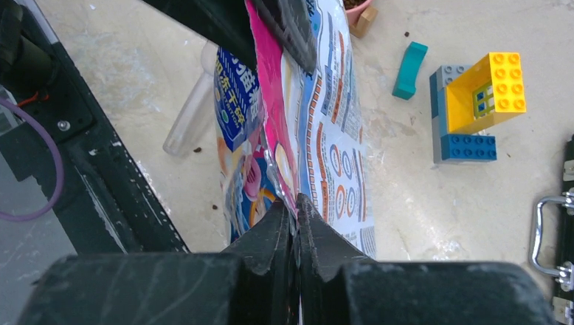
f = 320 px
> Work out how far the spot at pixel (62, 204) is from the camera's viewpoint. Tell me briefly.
Its depth is about 40.5 cm.
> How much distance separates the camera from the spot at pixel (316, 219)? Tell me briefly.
11.2 cm, roughly.
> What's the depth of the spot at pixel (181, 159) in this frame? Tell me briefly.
42.7 cm, roughly.
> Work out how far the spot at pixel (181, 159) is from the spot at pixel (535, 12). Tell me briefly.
The distance is about 57.7 cm.
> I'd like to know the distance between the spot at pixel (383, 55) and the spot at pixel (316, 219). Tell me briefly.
Close to 41.1 cm.
